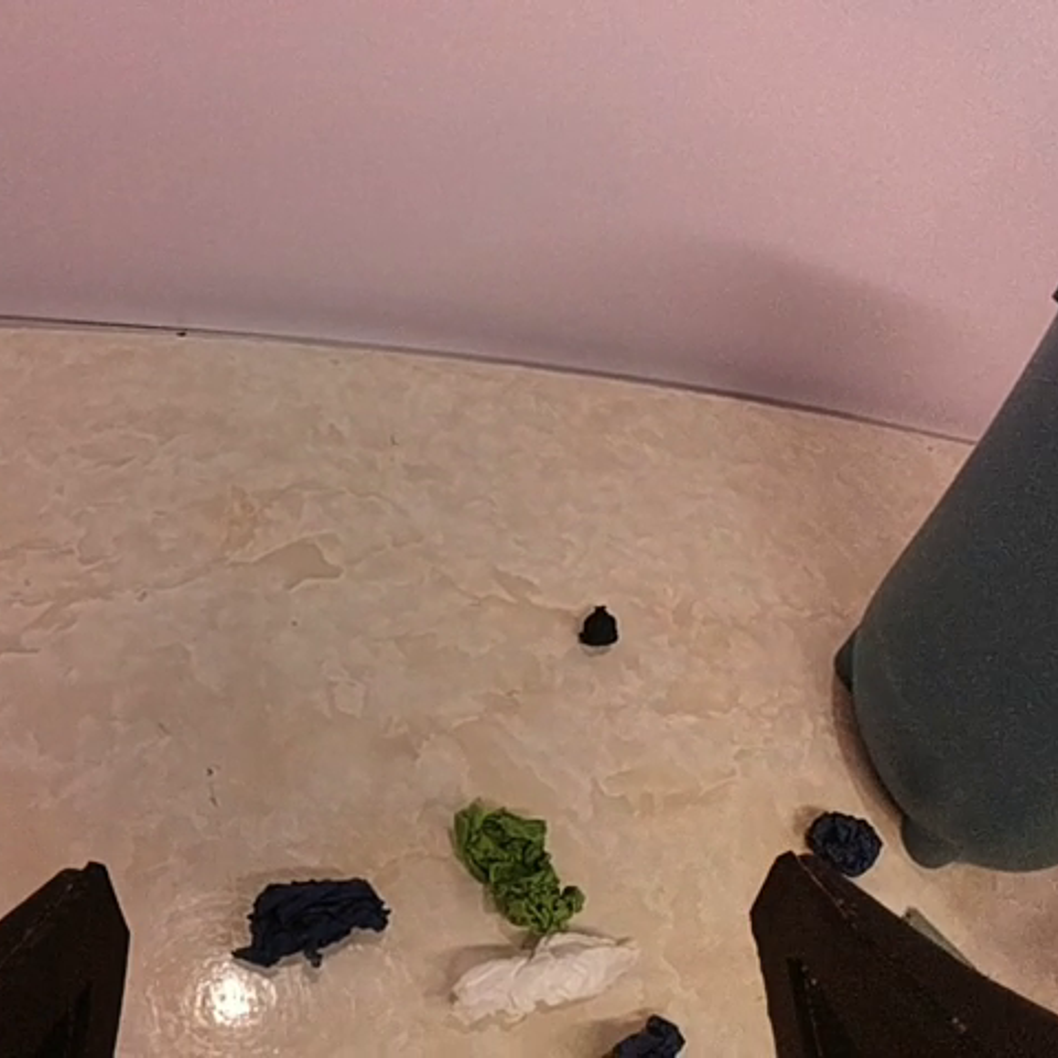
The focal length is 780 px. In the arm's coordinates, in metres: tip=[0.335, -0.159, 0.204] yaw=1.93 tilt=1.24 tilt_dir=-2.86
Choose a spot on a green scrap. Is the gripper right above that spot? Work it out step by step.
Green scrap: at (501, 849)
Going straight down, the gripper lands at: (313, 1056)
Error right in the picture ≈ 0.069 m
Error up in the picture ≈ 0.084 m
Picture right, in the arm's axes = (cos(yaw), sin(yaw)) = (cos(1.93), sin(1.93)) = (-0.352, 0.936)
Picture up, in the arm's axes = (-sin(yaw), cos(yaw)) = (-0.936, -0.352)
Move = error right × picture right + error up × picture up = 0.069 × (-0.352, 0.936) + 0.084 × (-0.936, -0.352) = (-0.103, 0.035) m
Target = tip + move = (0.335, -0.159) + (-0.103, 0.035) = (0.232, -0.124) m
Distance to move = √((-0.103)² + 0.035²) = 0.109 m
Lined up (within 0.02 m)? 0.109 ≥ 0.02, so no
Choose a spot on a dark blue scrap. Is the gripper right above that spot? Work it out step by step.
Dark blue scrap: at (300, 915)
Going straight down, the gripper lands at: (313, 1056)
Error right in the picture ≈ -0.009 m
Error up in the picture ≈ 0.049 m
Picture right, in the arm's axes = (cos(yaw), sin(yaw)) = (cos(1.93), sin(1.93)) = (-0.352, 0.936)
Picture up, in the arm's axes = (-sin(yaw), cos(yaw)) = (-0.936, -0.352)
Move = error right × picture right + error up × picture up = -0.009 × (-0.352, 0.936) + 0.049 × (-0.936, -0.352) = (-0.043, -0.026) m
Target = tip + move = (0.335, -0.159) + (-0.043, -0.026) = (0.292, -0.185) m
Distance to move = √((-0.043)² + (-0.026)²) = 0.050 m
Lined up (within 0.02 m)? 0.050 ≥ 0.02, so no
